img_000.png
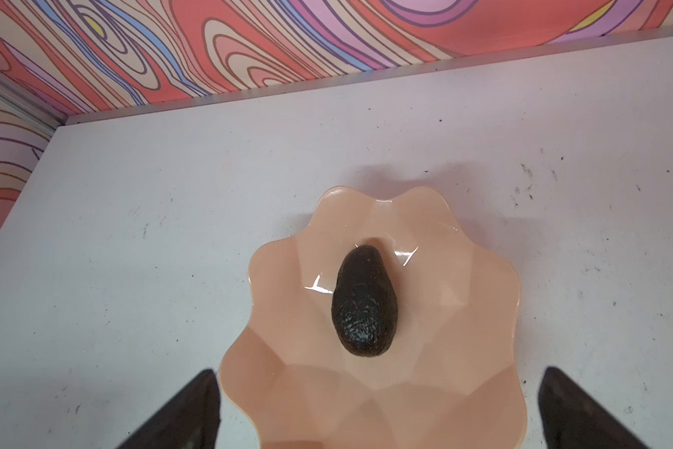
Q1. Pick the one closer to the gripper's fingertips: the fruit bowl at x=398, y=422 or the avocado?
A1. the avocado

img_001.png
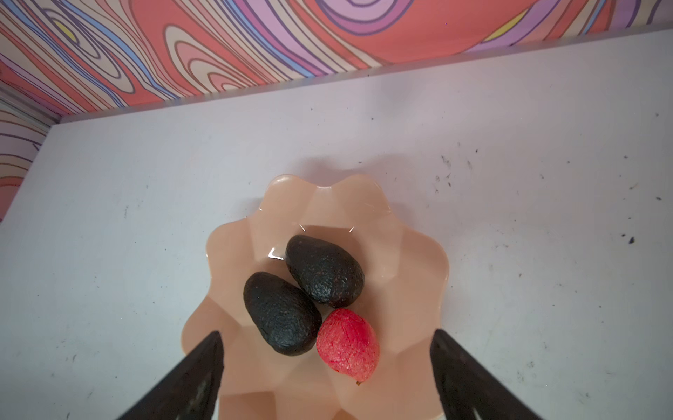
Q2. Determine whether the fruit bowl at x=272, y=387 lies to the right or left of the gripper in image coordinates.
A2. left

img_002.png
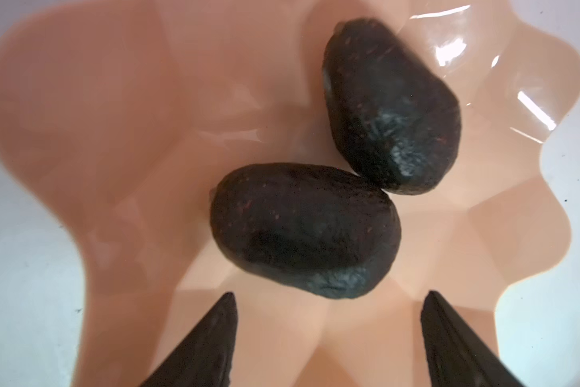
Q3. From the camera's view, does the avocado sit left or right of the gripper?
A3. right

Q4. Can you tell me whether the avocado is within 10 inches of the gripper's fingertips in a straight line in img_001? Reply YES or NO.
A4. YES

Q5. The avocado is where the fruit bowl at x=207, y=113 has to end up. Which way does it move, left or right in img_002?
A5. right

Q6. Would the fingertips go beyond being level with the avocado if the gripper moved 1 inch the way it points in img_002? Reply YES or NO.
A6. NO

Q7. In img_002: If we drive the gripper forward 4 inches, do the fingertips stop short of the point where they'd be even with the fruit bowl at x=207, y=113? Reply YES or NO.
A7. NO

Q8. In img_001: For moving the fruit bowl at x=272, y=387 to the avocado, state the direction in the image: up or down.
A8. up

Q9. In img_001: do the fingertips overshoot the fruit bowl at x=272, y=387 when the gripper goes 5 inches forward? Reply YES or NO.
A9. YES

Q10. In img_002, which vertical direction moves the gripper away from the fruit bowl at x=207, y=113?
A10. down

